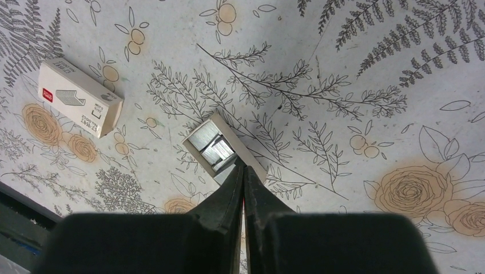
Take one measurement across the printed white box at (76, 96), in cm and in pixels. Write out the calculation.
Actual size ~ 3.3 cm
Endpoints: (64, 115), (90, 77)
Apparent size = sqrt((90 - 64)**2 + (115 - 77)**2) = 46 px
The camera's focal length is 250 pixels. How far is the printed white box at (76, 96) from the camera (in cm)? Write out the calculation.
Distance = focal length * actual size / apparent size = 250 * 3.3 / 46 = 17.9 cm
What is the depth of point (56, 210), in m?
0.27
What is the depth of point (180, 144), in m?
0.18
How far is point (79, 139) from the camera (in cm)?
20.9
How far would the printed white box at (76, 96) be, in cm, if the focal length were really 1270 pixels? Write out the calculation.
Distance = focal length * actual size / apparent size = 1270 * 3.3 / 46 = 91.1 cm
